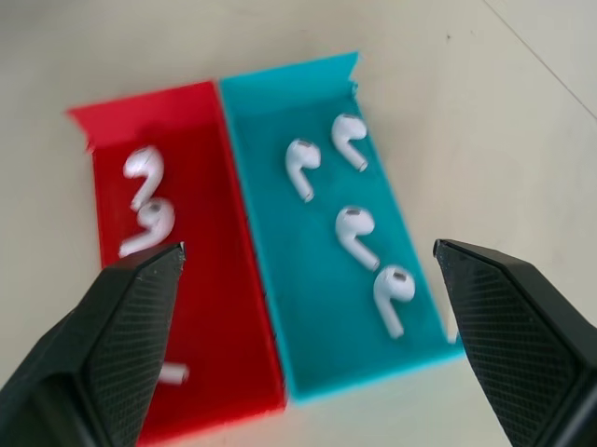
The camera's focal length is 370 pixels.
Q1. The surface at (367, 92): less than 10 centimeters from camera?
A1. nope

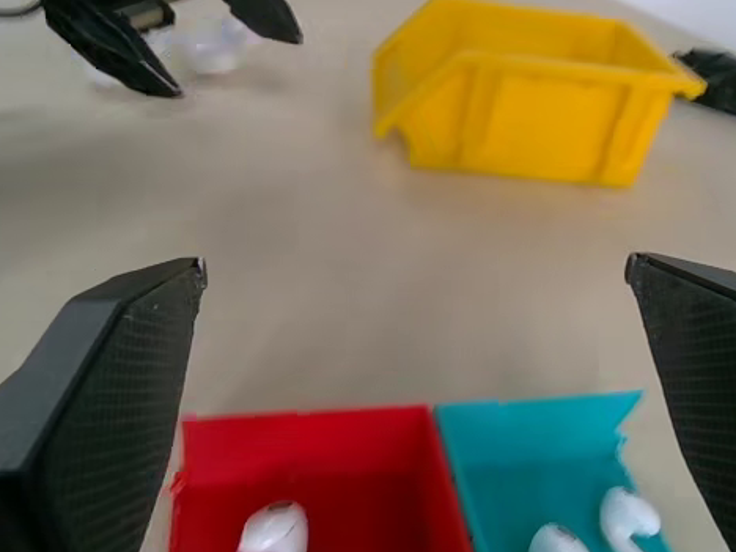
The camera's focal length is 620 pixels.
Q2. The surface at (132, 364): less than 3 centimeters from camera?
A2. nope

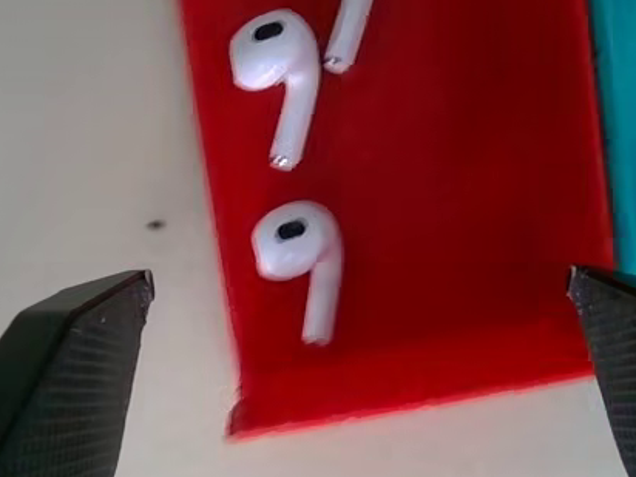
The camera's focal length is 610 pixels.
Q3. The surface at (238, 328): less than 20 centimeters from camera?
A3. yep

